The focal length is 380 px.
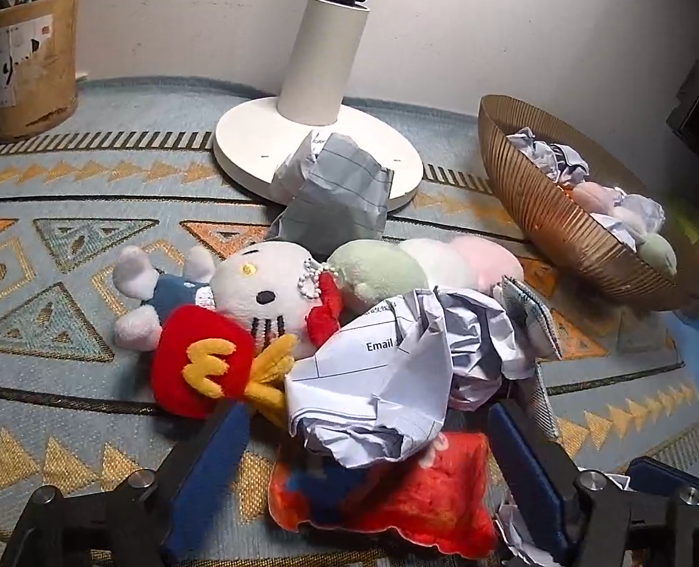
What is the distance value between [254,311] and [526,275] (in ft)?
0.67

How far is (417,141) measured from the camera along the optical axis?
1.131ft

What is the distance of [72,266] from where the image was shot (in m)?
0.15

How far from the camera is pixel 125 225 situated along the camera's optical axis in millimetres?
182

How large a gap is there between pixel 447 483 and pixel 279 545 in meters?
0.06

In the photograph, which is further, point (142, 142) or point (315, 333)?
point (142, 142)

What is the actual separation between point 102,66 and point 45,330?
11.15 inches

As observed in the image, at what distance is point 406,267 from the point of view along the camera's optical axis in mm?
167

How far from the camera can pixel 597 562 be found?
41 mm

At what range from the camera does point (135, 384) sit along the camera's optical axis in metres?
0.13

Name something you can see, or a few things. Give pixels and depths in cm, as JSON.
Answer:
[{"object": "red pouch", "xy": [394, 496], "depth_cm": 10.8}]

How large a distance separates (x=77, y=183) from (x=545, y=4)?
1.433ft

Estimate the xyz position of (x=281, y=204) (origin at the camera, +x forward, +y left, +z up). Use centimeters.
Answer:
(22.2, 4.1, 4.8)

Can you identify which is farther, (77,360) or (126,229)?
(126,229)

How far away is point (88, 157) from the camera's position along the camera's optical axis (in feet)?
0.69

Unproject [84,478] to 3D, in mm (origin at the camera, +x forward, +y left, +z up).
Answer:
(98, 98, -69)

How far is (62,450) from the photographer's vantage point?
101 millimetres
